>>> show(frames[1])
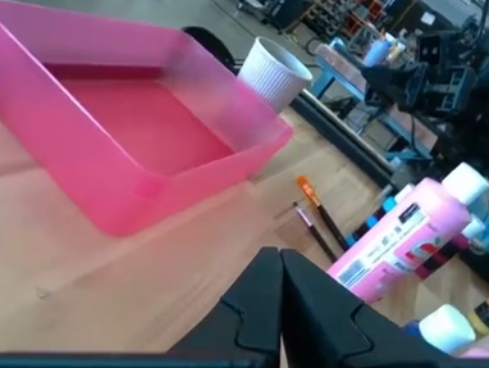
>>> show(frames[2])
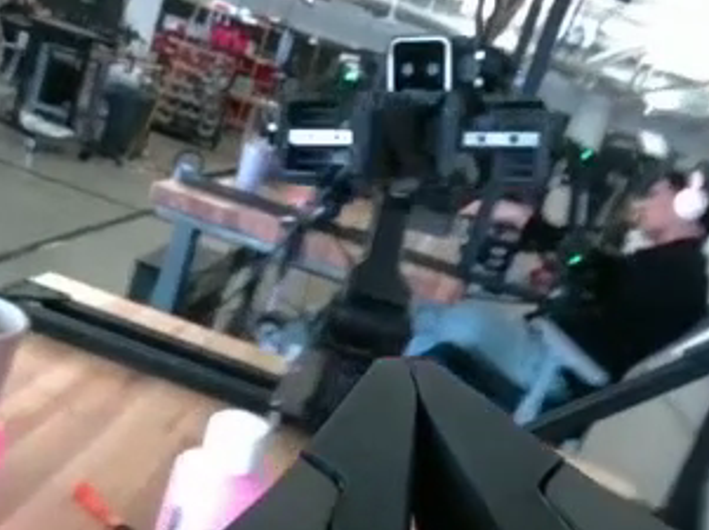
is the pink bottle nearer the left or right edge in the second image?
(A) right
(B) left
B

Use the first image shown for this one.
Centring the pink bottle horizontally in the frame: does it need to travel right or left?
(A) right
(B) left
B

